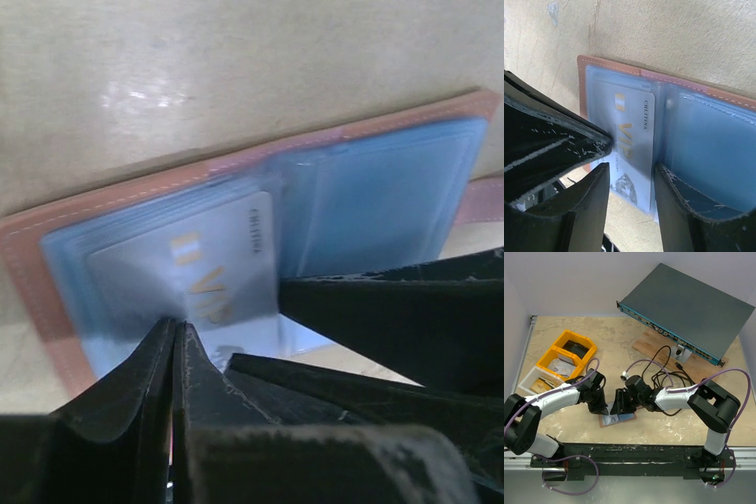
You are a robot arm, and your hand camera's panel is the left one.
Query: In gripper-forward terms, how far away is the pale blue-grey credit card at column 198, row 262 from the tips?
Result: Approx. 1.0 centimeters
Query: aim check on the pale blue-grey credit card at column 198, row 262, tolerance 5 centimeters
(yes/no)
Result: Yes
